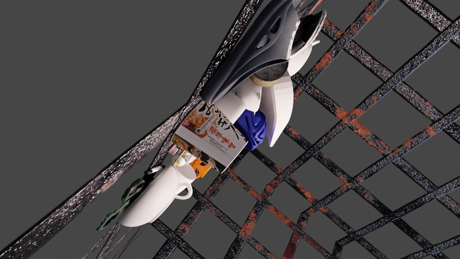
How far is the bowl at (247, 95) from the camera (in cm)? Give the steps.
Edges: (248, 77), (248, 110)
True span parallel to the image plane: about 8.6 cm
Apparent span = 110 - 77 = 33 px
Focal length: about 330 px
Distance = focal length * true span / apparent span = 330 * 8.6 / 33 = 86.0 cm
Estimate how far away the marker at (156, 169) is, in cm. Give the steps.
Edges: (144, 173), (165, 165)
True span parallel to the image plane: about 4.9 cm
Apparent span = sqrt((165 - 144)^2 + (173 - 165)^2) = 22 px
Distance = focal length * true span / apparent span = 330 * 4.9 / 22 = 73.5 cm
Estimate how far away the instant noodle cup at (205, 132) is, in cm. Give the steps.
Edges: (186, 117), (235, 158)
True span parallel to the image plane: about 13.1 cm
Apparent span = sqrt((235 - 186)^2 + (158 - 117)^2) = 64 px
Distance = focal length * true span / apparent span = 330 * 13.1 / 64 = 67.5 cm
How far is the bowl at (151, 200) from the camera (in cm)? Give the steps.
Edges: (175, 169), (120, 224)
True span parallel to the image plane: about 18.6 cm
Apparent span = sqrt((175 - 120)^2 + (224 - 169)^2) = 78 px
Distance = focal length * true span / apparent span = 330 * 18.6 / 78 = 78.7 cm
